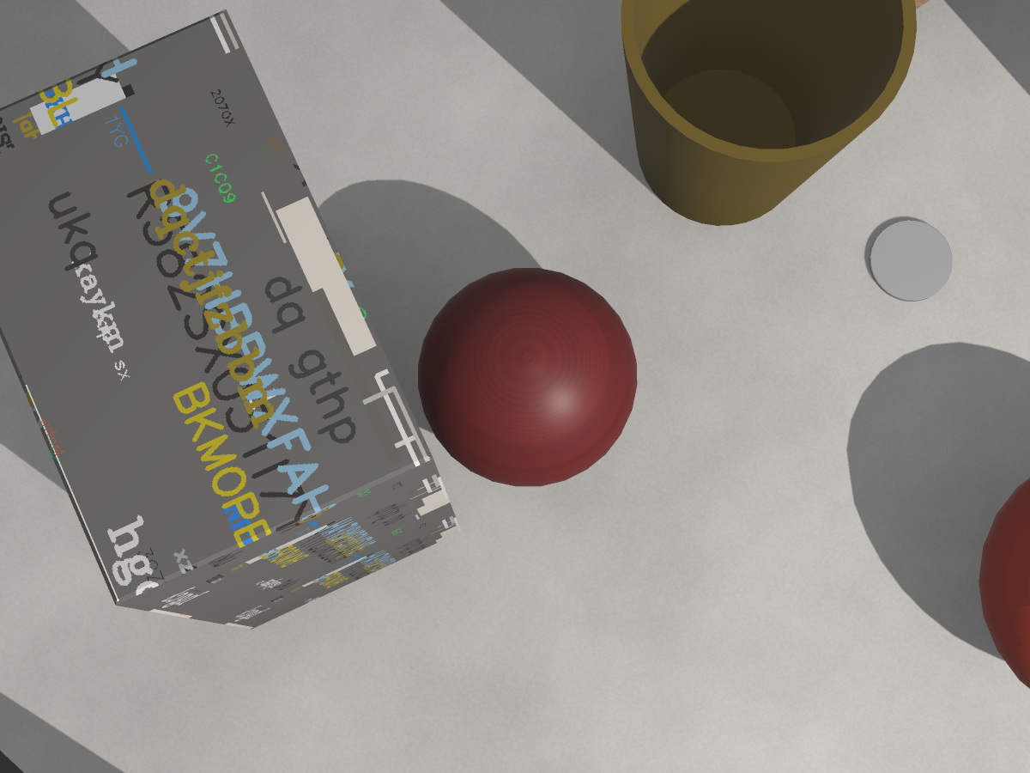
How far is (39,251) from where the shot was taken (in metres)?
0.328

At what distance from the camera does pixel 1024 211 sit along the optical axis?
502 mm

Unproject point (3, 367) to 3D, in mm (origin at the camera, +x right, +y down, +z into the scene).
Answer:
(-141, -5, 495)

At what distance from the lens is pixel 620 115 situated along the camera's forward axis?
0.507m

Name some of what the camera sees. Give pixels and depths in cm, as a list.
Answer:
- coin (911, 260): 49.8 cm
- ball (527, 377): 43.8 cm

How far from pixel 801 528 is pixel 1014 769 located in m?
0.084

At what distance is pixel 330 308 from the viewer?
32.7 cm

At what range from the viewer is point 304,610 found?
1.590 feet

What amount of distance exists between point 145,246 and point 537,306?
0.447 ft

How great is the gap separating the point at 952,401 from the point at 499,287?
13.4 centimetres

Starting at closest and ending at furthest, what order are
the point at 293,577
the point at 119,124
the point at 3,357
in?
1. the point at 119,124
2. the point at 293,577
3. the point at 3,357

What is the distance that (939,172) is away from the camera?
504mm

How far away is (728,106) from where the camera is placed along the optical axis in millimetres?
503

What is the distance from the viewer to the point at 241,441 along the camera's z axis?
1.059ft

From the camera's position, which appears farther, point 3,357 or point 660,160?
point 3,357

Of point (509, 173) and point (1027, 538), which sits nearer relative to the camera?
point (1027, 538)

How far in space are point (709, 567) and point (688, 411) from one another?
4.3cm

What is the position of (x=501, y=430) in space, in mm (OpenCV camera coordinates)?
(-3, 11, 442)
